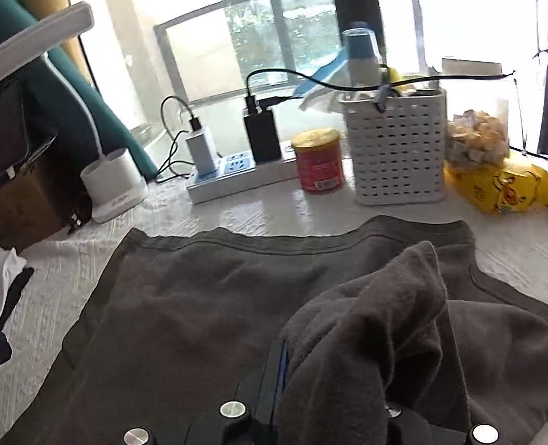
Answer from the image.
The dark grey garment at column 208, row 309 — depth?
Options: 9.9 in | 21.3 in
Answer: 9.9 in
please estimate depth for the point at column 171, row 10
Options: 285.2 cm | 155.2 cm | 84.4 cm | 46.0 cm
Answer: 155.2 cm
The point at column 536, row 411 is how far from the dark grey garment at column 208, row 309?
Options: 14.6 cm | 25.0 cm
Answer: 25.0 cm
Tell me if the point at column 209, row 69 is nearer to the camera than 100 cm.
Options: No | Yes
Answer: No
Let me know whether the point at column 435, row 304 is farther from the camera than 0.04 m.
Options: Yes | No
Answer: Yes
